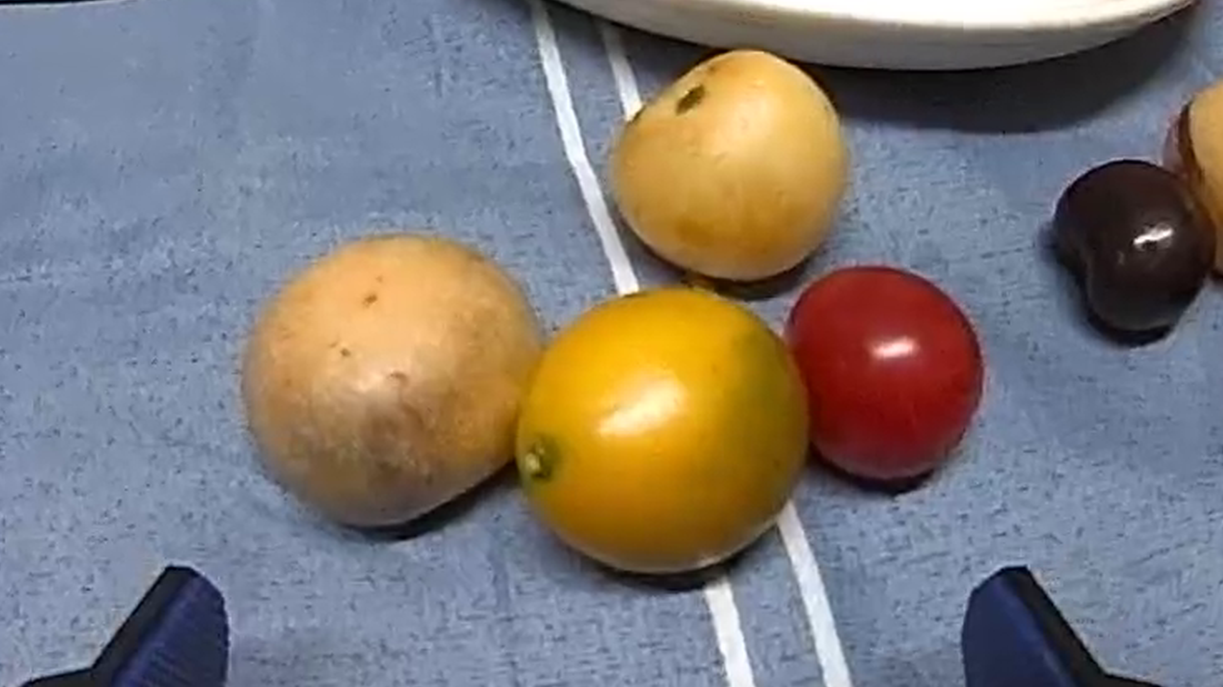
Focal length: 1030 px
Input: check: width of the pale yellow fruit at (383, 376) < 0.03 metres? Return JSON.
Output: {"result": false}
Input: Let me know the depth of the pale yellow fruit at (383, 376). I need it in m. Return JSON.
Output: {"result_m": 0.133}
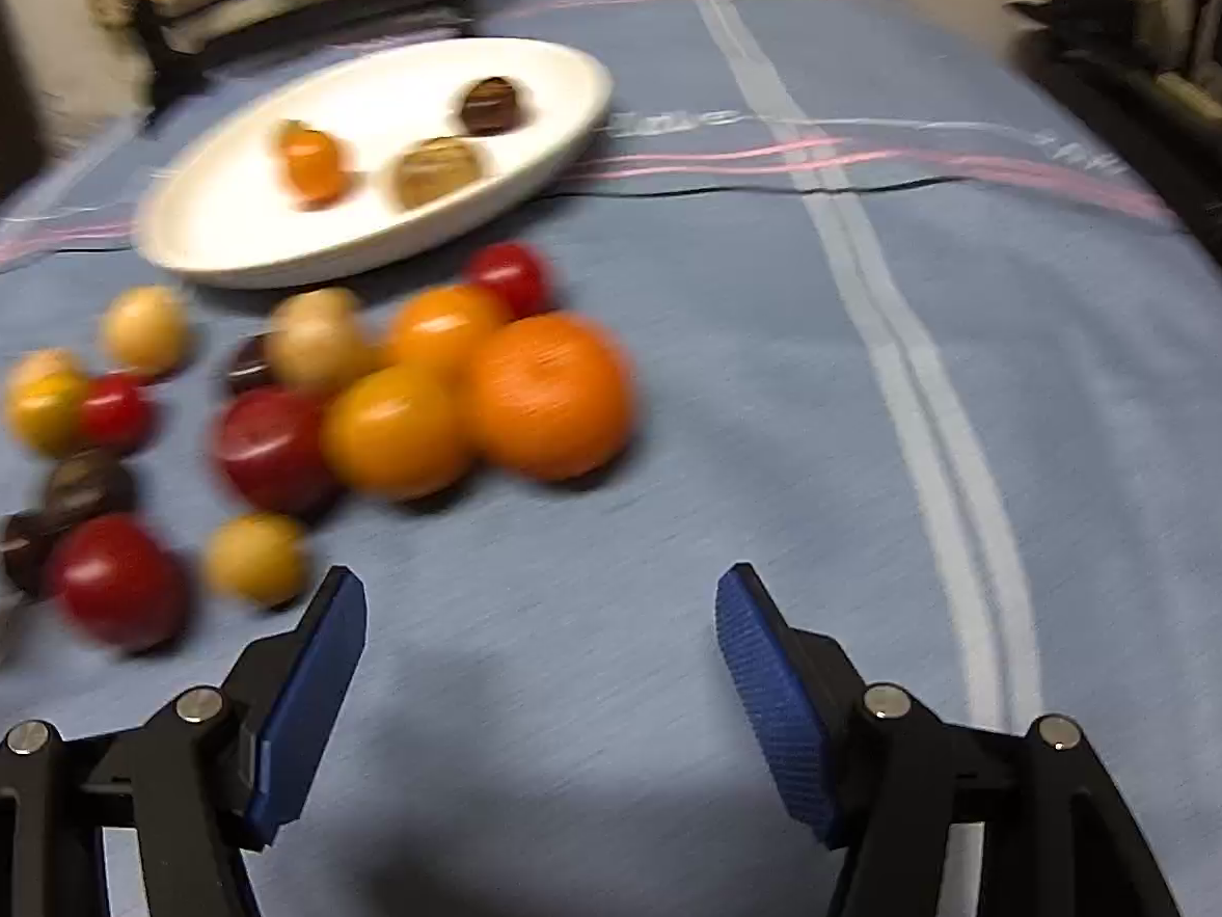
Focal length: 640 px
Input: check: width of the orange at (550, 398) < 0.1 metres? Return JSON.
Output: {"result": true}
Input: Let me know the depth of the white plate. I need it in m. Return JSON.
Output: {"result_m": 0.313}
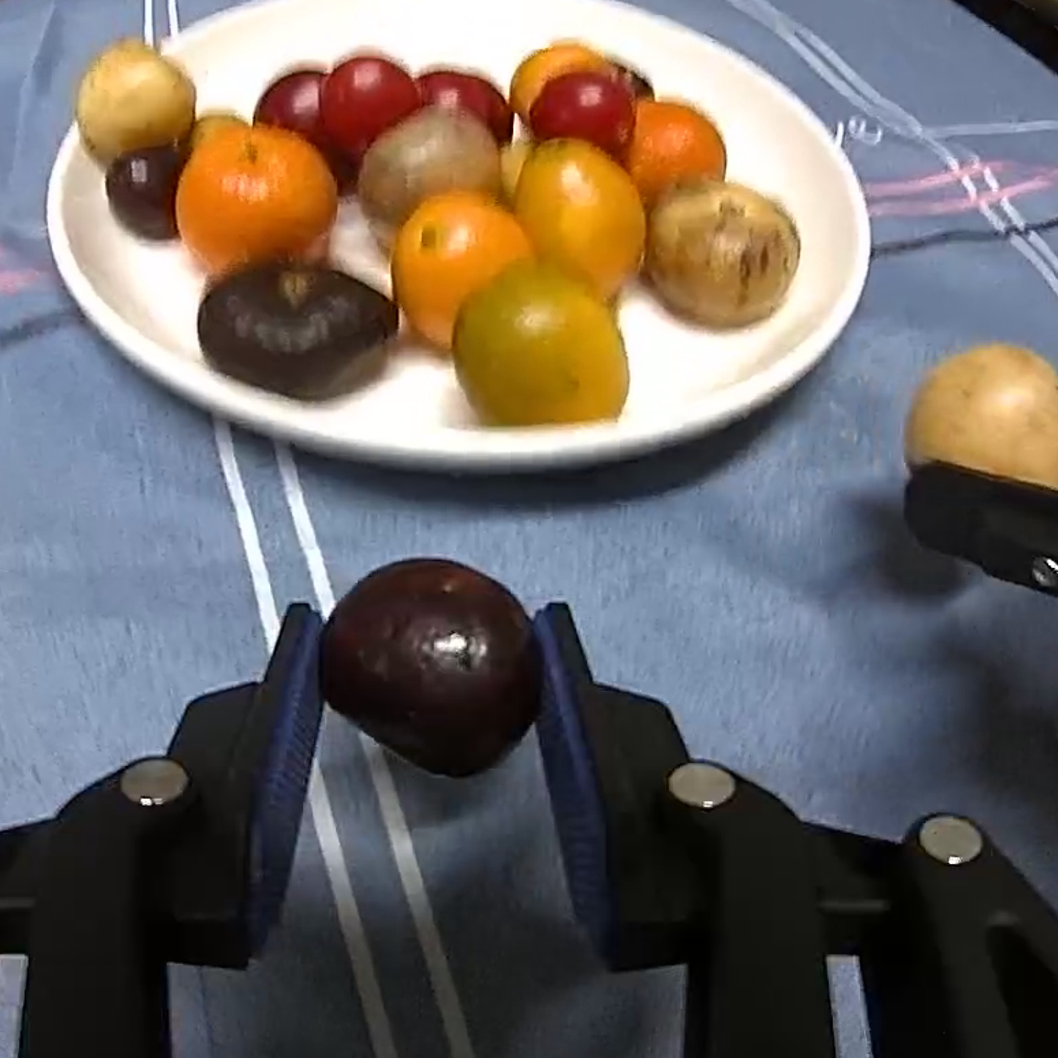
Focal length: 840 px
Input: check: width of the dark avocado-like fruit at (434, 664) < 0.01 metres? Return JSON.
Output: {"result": false}
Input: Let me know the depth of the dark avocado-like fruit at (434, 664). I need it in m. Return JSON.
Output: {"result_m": 0.105}
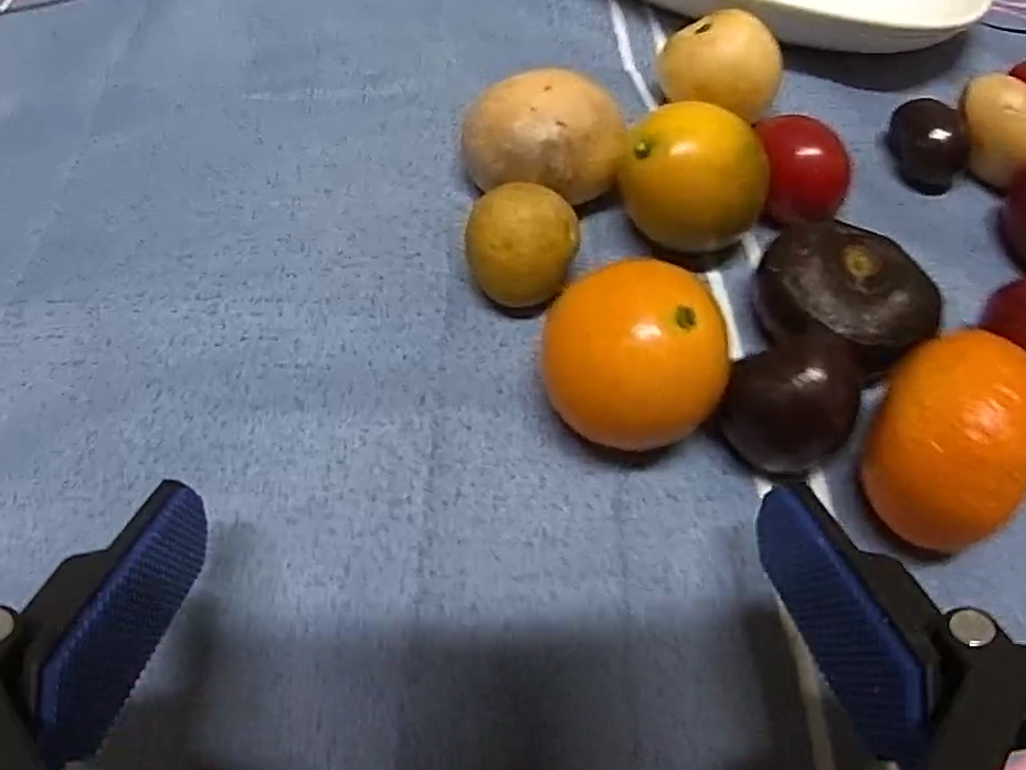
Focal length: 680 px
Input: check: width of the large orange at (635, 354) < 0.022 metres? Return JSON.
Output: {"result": false}
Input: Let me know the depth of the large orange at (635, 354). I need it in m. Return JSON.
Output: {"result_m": 0.116}
